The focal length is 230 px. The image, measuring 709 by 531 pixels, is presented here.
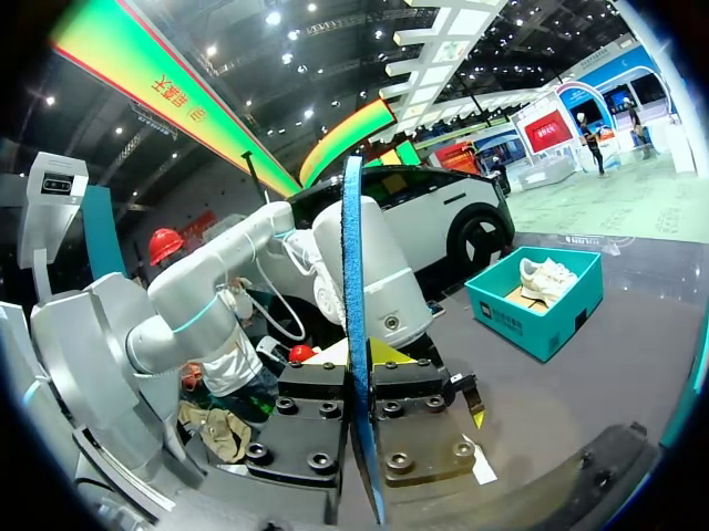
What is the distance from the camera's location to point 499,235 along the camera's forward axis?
280.2cm

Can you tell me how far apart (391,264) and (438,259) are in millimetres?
2664

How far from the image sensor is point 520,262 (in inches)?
28.82

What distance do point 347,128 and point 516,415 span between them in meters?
6.875

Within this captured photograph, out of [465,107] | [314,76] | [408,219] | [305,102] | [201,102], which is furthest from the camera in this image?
[465,107]

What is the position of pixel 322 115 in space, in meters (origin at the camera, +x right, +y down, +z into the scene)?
(-1.082, -4.099, 5.997)

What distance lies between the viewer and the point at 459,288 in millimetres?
1040

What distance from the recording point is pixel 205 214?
574.0cm

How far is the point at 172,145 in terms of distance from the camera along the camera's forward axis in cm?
411.7

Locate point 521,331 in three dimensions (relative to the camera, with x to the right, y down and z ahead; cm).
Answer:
(39.5, 18.8, 45.3)

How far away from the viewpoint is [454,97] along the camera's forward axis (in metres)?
6.085

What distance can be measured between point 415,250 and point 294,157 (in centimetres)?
562.9

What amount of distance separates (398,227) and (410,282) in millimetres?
2462

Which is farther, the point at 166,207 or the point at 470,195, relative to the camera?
the point at 166,207

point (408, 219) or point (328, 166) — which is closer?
point (408, 219)

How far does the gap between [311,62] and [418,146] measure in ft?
12.993

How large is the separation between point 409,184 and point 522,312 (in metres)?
2.507

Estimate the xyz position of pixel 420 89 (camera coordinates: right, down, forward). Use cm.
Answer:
(185.4, -506.7, 570.6)

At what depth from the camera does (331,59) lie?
418.6cm

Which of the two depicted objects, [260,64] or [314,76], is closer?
[260,64]

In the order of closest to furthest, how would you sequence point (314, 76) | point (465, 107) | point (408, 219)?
point (408, 219)
point (314, 76)
point (465, 107)

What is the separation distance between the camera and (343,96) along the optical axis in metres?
5.597

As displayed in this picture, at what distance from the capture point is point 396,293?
0.835 ft
